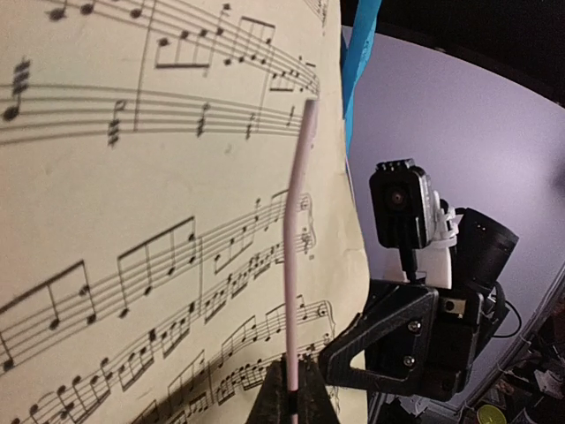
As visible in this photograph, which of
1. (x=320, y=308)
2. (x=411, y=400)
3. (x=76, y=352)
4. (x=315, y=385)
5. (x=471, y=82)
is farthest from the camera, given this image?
(x=471, y=82)

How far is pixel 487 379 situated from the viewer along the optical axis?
2.182 feet

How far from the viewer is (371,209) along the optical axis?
76.8 cm

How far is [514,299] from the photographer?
623mm

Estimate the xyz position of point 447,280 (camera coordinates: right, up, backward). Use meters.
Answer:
(0.101, -0.039, -0.173)

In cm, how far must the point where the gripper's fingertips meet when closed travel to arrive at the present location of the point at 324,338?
3.0

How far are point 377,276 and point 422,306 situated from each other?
674 millimetres

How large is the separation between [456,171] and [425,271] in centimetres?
59.1

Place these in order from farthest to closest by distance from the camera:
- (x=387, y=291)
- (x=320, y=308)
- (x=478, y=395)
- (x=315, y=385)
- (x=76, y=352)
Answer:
(x=478, y=395), (x=387, y=291), (x=320, y=308), (x=315, y=385), (x=76, y=352)

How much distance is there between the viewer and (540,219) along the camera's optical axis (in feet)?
1.856

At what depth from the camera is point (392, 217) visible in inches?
6.83

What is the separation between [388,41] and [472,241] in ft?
2.214

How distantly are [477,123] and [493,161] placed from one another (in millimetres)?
102

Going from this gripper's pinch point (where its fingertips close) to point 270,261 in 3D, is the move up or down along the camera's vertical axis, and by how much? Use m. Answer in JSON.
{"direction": "up", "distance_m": 0.038}

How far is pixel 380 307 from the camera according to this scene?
0.143 metres

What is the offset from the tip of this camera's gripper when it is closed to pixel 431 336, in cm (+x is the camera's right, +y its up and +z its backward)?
(8.3, -1.7, -6.3)

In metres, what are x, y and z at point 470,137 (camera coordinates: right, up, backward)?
(0.442, 0.205, -0.619)

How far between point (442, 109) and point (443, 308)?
646mm

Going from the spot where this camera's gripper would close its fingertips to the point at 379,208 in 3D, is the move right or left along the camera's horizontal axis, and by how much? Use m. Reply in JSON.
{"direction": "right", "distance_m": 0.054}

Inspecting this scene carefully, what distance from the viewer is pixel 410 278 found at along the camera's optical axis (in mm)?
181

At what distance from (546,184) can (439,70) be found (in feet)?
1.293

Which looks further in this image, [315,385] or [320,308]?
[320,308]

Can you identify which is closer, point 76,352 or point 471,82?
point 76,352

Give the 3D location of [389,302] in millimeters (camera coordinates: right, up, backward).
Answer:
(52, -43, -146)

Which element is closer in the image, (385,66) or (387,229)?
(387,229)

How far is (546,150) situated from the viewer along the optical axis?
53.1cm

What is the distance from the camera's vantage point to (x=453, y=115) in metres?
0.628
